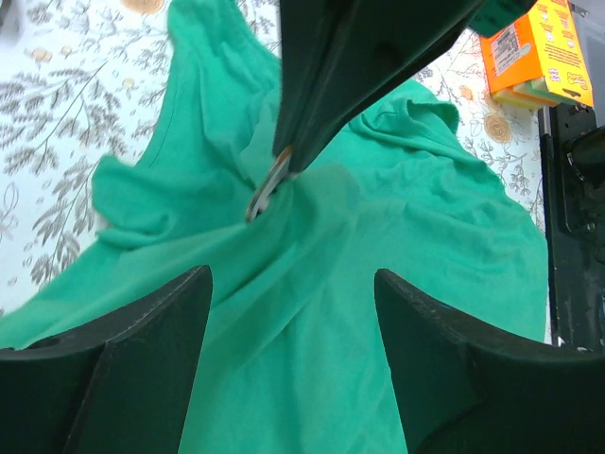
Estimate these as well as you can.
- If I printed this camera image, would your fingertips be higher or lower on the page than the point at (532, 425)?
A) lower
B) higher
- B)
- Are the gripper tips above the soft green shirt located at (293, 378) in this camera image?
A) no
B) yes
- B)
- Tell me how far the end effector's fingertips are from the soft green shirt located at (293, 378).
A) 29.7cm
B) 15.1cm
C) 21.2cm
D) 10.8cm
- B)
